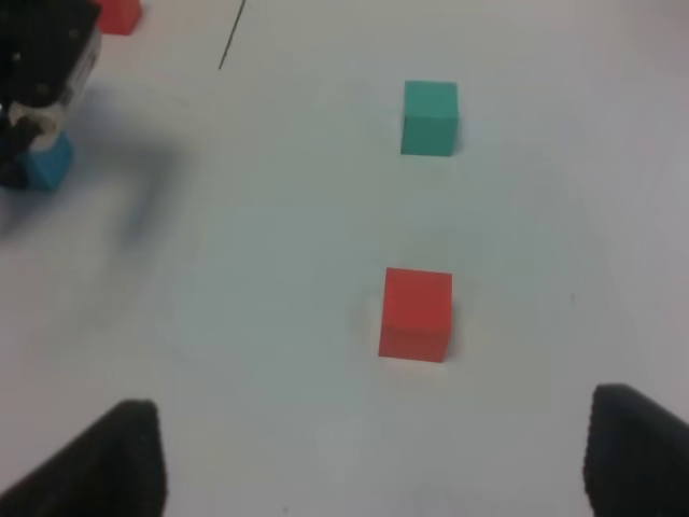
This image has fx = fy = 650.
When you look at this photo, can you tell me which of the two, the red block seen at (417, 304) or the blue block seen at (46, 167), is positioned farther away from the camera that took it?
The blue block is further away.
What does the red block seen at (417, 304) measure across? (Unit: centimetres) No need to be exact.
Around 4 cm, I'd say.
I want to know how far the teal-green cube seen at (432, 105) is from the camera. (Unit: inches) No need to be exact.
Approximately 20 in.
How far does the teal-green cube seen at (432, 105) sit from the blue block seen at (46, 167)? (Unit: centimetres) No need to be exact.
The distance is about 29 cm.
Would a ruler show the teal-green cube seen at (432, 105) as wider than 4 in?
No
